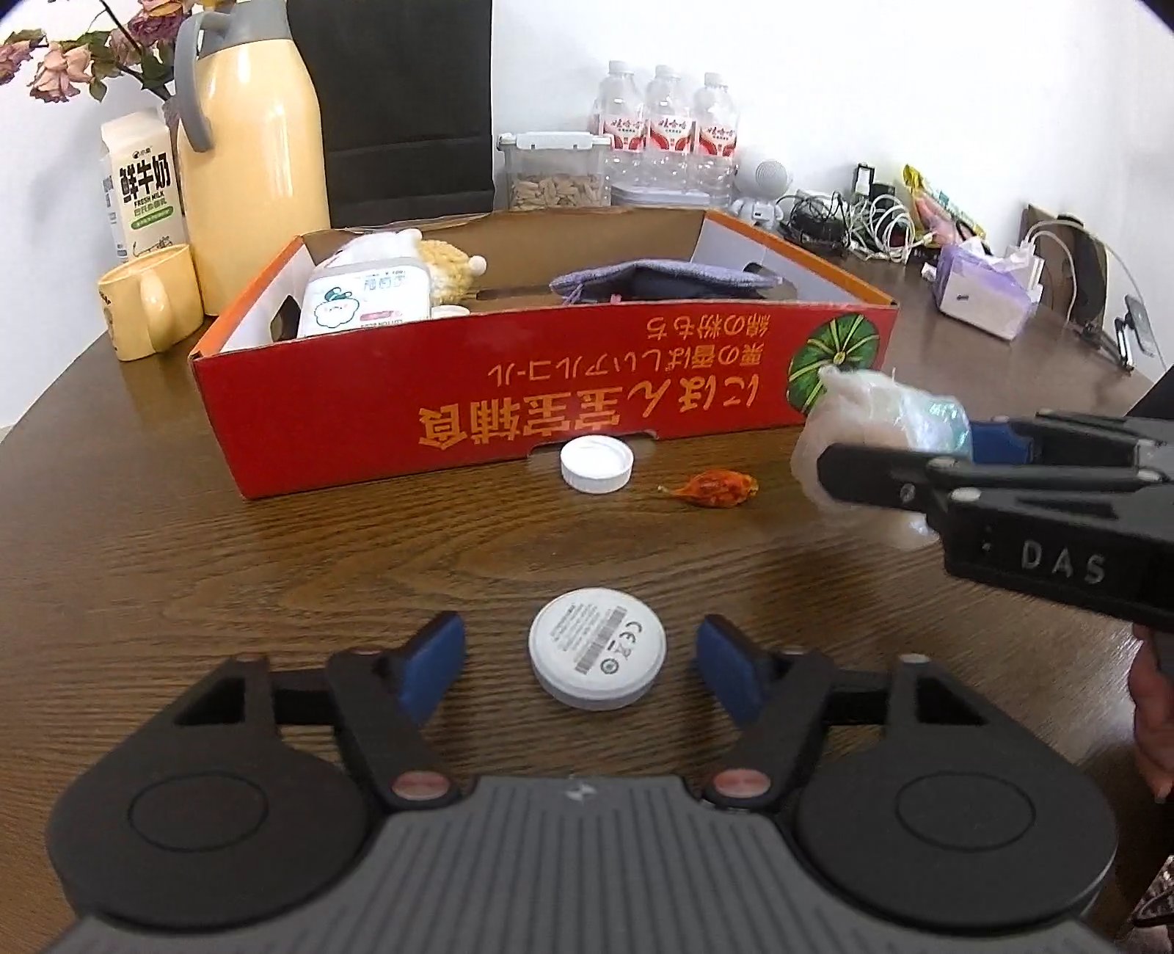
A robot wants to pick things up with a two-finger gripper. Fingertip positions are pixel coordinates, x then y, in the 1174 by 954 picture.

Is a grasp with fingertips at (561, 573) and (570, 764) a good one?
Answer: Yes

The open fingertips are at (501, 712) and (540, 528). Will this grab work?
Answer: No

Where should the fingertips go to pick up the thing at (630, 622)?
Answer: [[495, 647], [696, 665]]

